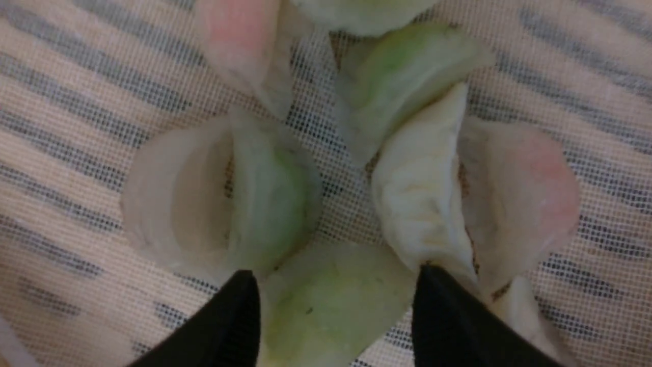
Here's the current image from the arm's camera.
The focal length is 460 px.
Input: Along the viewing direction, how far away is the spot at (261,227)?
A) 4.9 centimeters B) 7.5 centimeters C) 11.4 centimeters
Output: C) 11.4 centimeters
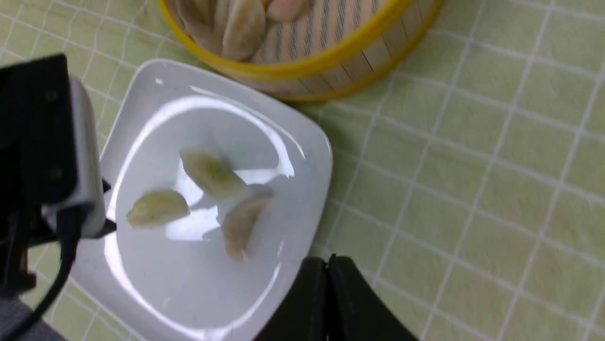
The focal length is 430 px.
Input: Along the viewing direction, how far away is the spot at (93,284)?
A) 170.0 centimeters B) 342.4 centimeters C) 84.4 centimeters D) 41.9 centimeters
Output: D) 41.9 centimeters
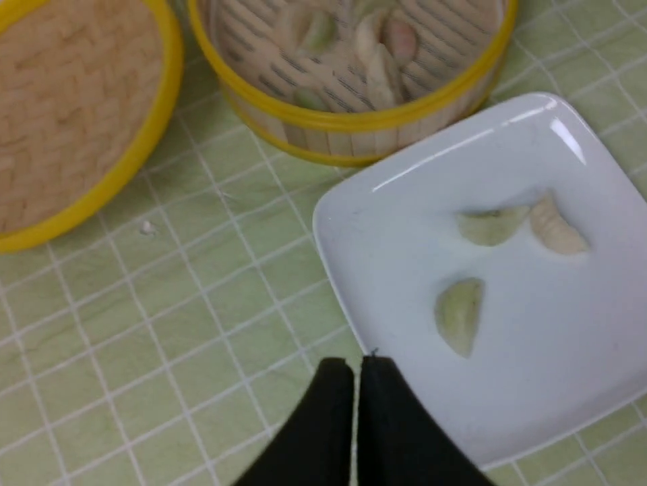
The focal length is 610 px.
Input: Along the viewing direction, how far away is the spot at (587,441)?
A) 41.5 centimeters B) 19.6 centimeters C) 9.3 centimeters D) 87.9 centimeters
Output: A) 41.5 centimeters
